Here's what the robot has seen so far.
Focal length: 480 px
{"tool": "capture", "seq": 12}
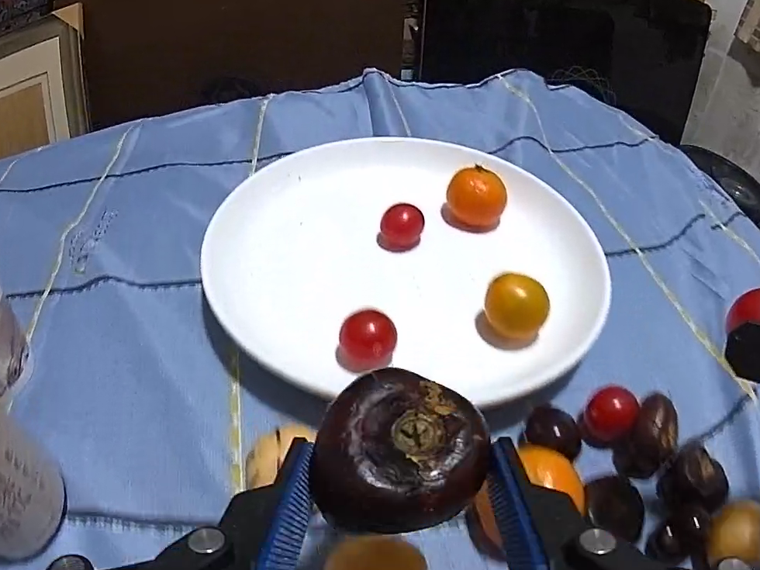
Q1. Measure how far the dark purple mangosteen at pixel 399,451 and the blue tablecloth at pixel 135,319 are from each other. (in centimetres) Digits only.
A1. 23.6

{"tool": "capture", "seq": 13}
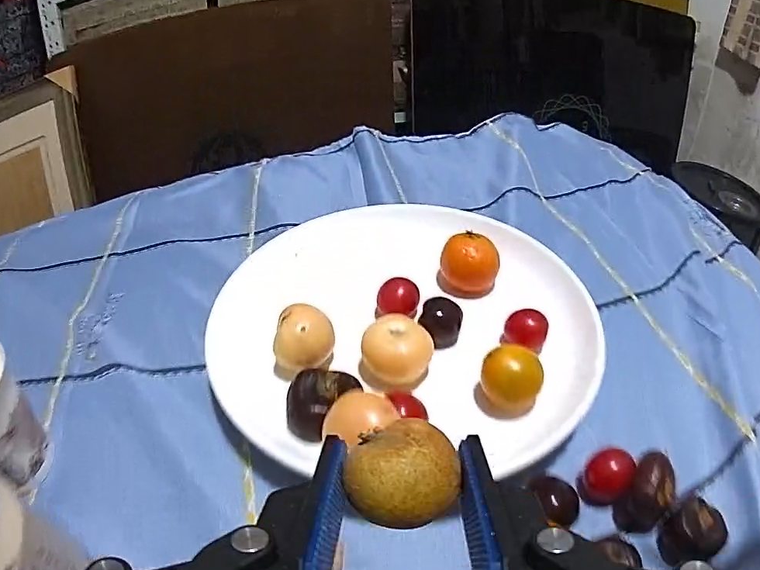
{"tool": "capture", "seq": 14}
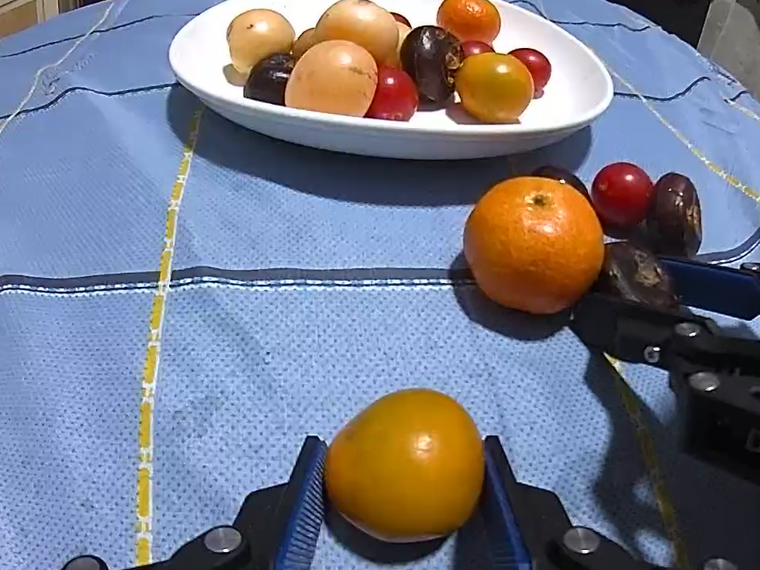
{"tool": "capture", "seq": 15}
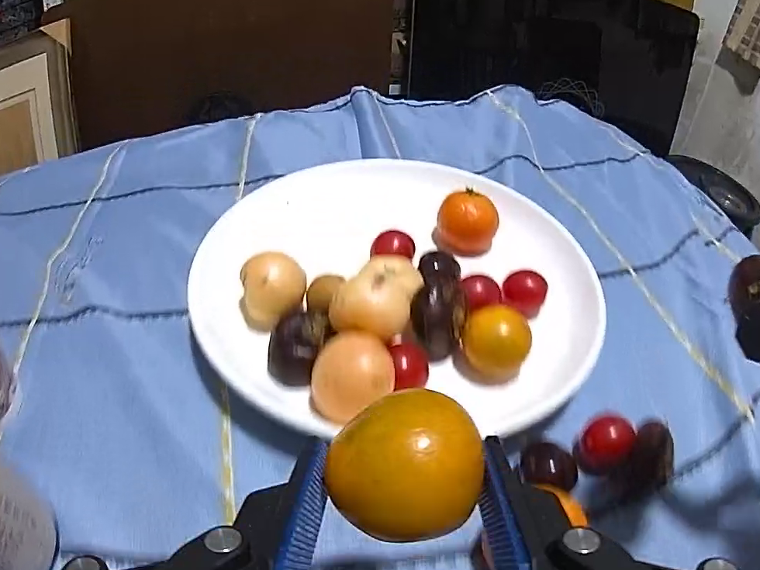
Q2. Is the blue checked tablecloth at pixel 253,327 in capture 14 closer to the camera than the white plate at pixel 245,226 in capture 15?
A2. yes

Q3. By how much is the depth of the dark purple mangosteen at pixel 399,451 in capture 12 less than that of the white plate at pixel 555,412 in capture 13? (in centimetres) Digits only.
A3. 16.1

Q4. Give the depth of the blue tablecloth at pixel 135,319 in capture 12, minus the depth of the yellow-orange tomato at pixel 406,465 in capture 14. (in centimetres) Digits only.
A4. 17.3

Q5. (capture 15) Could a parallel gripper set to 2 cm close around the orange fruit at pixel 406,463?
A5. no

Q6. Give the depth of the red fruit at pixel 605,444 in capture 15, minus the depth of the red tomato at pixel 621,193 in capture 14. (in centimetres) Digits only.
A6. 3.9

